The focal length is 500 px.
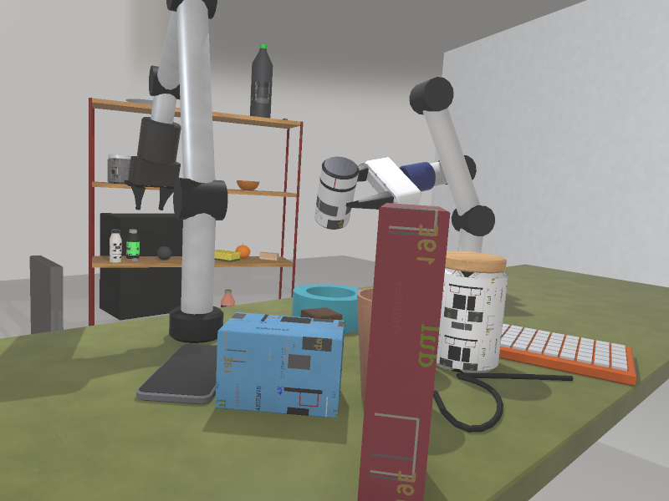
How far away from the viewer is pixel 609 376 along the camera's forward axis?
1.957 ft

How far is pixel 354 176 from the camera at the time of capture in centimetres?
86.3

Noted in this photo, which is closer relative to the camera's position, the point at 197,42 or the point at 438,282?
the point at 438,282

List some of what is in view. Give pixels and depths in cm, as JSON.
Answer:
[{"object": "jar", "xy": [472, 311], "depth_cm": 57.8}, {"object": "box", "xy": [280, 364], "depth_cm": 45.4}]

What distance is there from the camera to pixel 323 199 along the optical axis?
2.938ft

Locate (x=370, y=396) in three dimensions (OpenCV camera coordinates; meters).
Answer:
(0.022, 0.088, 0.305)

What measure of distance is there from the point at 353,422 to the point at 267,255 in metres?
1.810

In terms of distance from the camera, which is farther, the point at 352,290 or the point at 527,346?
the point at 352,290

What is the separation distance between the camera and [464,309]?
0.580m

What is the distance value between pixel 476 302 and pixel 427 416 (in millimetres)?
297

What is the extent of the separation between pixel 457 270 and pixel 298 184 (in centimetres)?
160.4

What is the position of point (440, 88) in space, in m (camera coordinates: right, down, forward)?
(0.190, -0.291, 0.907)

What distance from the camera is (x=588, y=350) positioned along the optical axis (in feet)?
2.161

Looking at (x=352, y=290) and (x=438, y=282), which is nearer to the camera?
(x=438, y=282)

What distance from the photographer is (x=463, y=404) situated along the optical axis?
0.506 metres

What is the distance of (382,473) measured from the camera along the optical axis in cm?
31.0

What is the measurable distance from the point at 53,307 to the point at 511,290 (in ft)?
7.469

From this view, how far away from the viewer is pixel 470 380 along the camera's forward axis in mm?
563
